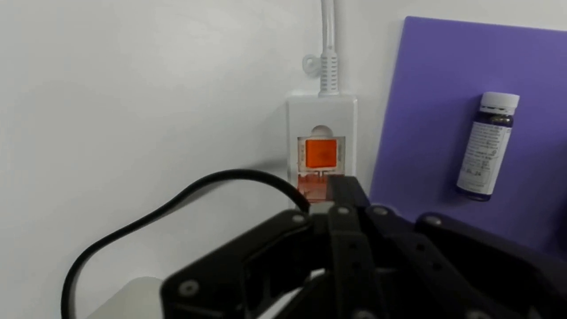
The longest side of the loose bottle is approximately 7.4 centimetres.
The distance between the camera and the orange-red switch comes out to 22.8 centimetres.
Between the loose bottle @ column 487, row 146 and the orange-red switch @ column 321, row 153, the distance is 11.7 centimetres.
